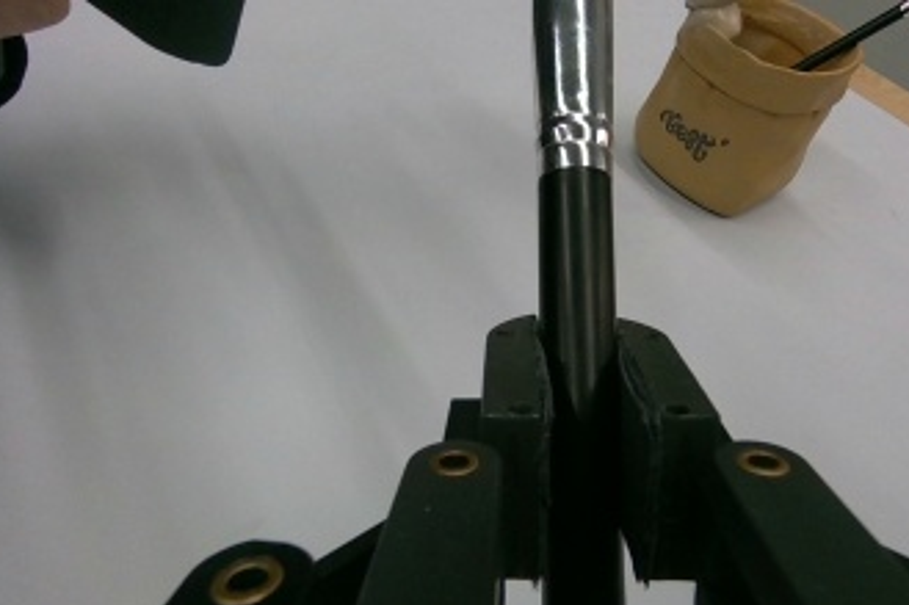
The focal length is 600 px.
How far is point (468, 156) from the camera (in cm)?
30.4
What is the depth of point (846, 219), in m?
0.313
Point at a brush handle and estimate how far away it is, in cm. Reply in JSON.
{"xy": [573, 291], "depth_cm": 8.3}
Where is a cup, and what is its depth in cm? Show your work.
Location: (739, 117)
Opposite edges: (668, 60), (811, 139)
Span in pixels = √((811 - 668)² + (139 - 60)²) = 163 px
True span ≈ 7.5 cm
Distance = focal length × true span / span in pixels = 600 × 7.5 / 163 = 27.6 cm
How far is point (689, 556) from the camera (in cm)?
7.0
